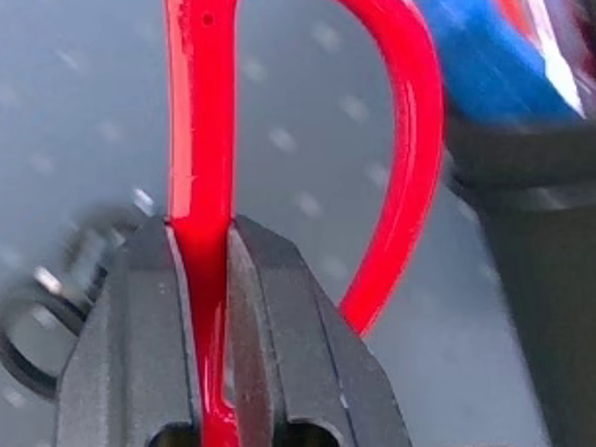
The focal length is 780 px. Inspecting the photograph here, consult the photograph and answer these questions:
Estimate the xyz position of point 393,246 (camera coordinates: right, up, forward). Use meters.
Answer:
(0.018, -0.004, 0.153)

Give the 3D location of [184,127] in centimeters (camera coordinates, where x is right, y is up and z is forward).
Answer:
(-1.7, 1.5, 11.7)

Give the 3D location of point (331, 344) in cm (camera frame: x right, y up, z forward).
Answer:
(0.4, -1.5, 9.8)

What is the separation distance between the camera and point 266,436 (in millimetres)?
89

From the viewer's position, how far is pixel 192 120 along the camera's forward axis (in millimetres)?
116

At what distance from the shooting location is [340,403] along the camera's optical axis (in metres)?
0.088

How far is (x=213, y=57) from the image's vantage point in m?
0.114

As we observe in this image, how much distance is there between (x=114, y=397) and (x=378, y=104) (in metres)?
0.190

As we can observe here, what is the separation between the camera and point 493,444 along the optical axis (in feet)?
0.980

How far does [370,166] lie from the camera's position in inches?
10.39

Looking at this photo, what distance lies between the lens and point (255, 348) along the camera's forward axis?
10.0 centimetres

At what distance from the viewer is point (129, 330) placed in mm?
95

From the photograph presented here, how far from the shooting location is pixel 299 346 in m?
0.096
